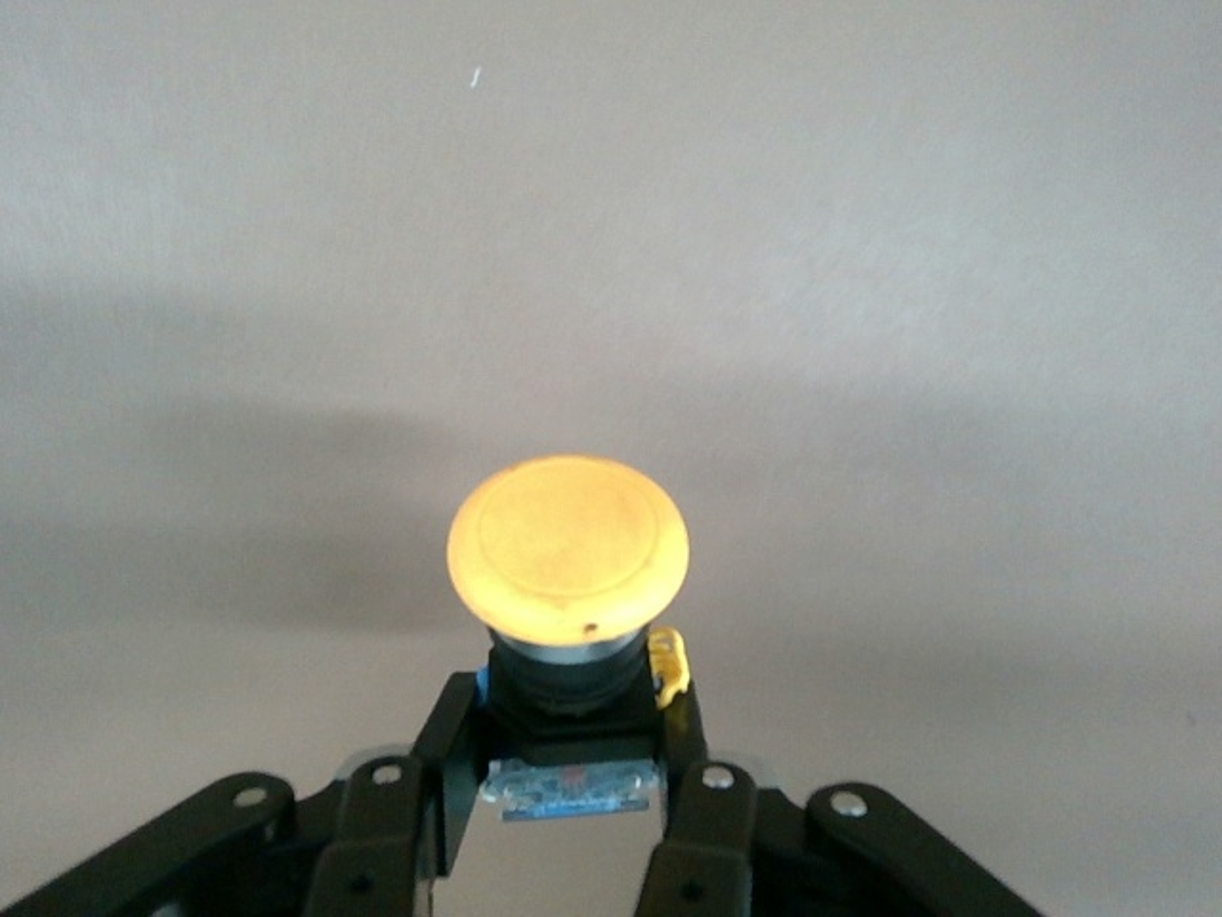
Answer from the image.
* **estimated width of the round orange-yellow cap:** 3.9cm
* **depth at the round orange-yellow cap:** 11.8cm
